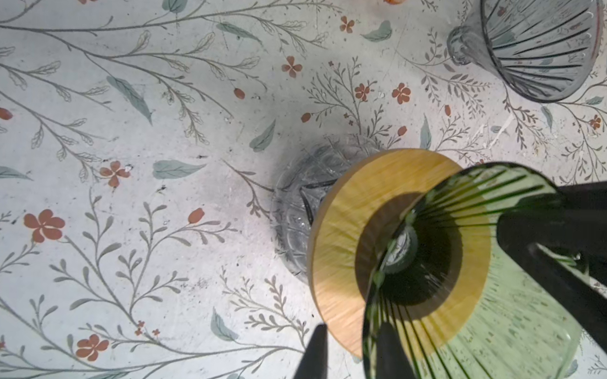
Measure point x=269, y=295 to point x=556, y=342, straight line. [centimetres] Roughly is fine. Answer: 18 cm.
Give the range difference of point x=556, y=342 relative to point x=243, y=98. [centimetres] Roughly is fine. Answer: -11 cm.
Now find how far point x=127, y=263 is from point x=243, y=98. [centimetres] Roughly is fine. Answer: 13 cm.
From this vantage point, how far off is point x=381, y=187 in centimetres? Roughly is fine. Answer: 15 cm.
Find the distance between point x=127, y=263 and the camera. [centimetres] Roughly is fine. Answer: 23 cm.
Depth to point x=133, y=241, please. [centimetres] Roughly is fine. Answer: 23 cm.
